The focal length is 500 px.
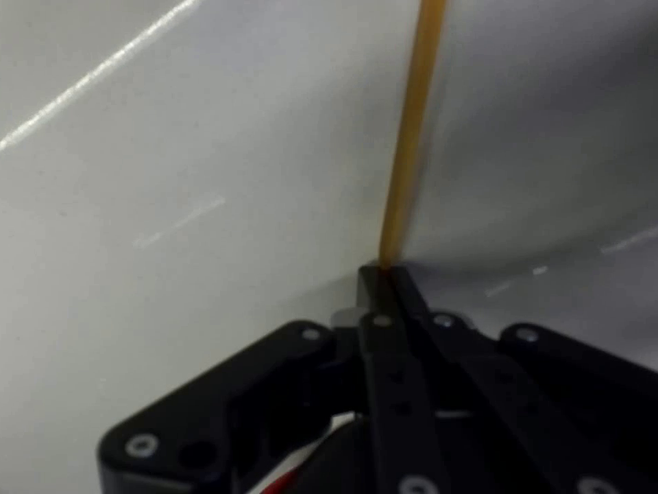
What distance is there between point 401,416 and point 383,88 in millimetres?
88

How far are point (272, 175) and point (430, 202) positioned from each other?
0.05m

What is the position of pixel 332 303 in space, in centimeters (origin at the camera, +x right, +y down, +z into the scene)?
(0.1, 2.1, 19.0)

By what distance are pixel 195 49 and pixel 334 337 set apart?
0.08m

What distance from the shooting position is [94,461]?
7.7 centimetres

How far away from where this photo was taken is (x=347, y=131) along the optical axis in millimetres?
146

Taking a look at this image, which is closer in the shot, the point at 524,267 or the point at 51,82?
the point at 51,82

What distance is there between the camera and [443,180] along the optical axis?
0.16 meters

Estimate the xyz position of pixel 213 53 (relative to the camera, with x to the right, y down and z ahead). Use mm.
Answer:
(-30, -51, 130)

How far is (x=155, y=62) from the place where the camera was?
5.18 inches

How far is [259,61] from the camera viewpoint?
132mm

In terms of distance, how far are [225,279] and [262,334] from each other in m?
0.03

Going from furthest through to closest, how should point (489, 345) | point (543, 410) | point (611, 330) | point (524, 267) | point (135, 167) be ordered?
1. point (611, 330)
2. point (524, 267)
3. point (135, 167)
4. point (489, 345)
5. point (543, 410)

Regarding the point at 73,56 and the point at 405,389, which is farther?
the point at 73,56

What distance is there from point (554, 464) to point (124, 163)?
135 mm

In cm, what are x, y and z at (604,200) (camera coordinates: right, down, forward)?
(8.4, -1.4, 16.2)

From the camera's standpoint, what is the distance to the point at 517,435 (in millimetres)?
84

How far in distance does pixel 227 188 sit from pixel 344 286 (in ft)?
0.19

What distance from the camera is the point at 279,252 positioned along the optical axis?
0.17m

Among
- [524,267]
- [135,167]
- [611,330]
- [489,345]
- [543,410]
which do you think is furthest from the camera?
[611,330]

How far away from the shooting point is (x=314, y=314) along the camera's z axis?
19.4cm

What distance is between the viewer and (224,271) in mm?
180

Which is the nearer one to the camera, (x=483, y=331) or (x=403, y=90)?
(x=403, y=90)
